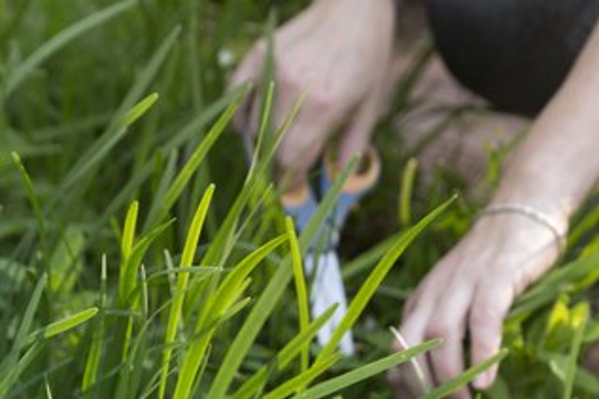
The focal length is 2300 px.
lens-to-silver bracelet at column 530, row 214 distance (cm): 159
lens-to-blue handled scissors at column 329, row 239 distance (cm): 163
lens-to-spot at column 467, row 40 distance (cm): 191
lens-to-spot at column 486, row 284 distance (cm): 154
